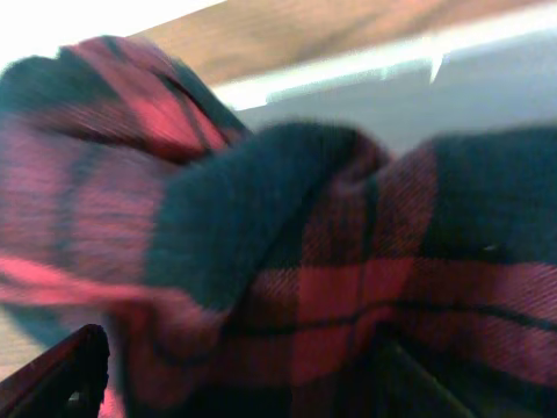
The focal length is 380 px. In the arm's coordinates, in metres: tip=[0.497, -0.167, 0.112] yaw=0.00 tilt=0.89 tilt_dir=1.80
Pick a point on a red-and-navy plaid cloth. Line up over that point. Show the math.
Red-and-navy plaid cloth: at (252, 244)
Where the gripper would land: (226, 343)
Offset right in the picture ≈ 0.012 m
Offset up in the picture ≈ 0.017 m
Picture right, in the arm's axes = (cos(yaw), sin(yaw)) = (cos(0.00), sin(0.00)) = (1.000, 0.000)
Picture up, in the arm's axes = (-sin(yaw), cos(yaw)) = (0.000, 1.000)
Move = offset right × picture right + offset up × picture up = 0.012 × (1.000, 0.000) + 0.017 × (0.000, 1.000) = (0.012, 0.017) m
Target = tip + move = (0.497, -0.167) + (0.012, 0.017) = (0.509, -0.150) m
Distance to move = √(0.012² + 0.017²) = 0.021 m
Lined up already (within 0.02 m)? 0.021 ≥ 0.02, so no
